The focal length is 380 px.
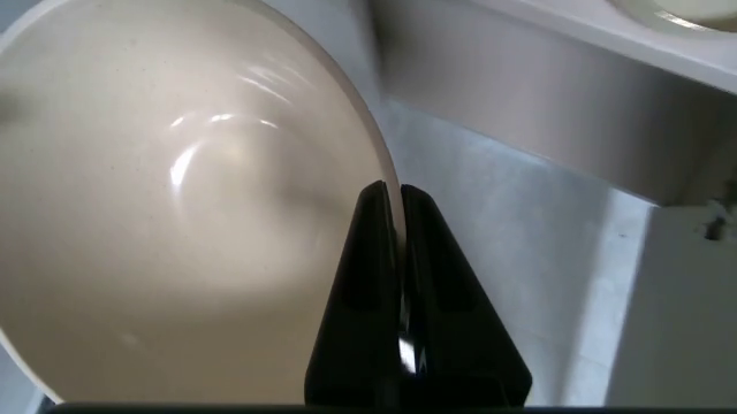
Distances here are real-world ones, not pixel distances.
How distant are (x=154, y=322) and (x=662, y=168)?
555 millimetres

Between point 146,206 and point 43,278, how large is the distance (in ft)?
0.14

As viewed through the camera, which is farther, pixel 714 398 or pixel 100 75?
pixel 714 398

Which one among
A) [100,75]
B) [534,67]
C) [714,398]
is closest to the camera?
[100,75]

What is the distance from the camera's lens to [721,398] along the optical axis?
331mm

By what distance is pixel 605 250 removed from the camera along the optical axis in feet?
1.93

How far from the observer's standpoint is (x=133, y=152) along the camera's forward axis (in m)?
0.15

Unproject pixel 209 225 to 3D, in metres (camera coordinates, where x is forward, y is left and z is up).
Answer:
(0.171, 0.072, -0.010)

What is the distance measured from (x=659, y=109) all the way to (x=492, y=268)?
0.31m

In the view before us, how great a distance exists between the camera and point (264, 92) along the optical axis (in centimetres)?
14.5

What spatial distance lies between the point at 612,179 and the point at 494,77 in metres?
0.20

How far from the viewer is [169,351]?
15.5 cm

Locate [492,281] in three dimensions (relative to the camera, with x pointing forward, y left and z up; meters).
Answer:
(0.614, -0.208, -0.125)

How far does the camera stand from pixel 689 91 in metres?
0.45

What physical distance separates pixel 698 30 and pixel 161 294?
294mm

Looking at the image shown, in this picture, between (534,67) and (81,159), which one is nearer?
(81,159)

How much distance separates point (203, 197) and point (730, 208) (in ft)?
1.56

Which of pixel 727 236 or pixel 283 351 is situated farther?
pixel 727 236

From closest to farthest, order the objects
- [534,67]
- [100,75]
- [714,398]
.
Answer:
[100,75] < [714,398] < [534,67]

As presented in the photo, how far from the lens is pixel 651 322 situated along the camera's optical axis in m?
0.44

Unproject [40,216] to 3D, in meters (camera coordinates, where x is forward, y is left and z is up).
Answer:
(0.140, 0.123, -0.004)

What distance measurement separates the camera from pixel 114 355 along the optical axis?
14.7 centimetres

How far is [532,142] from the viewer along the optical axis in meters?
0.48
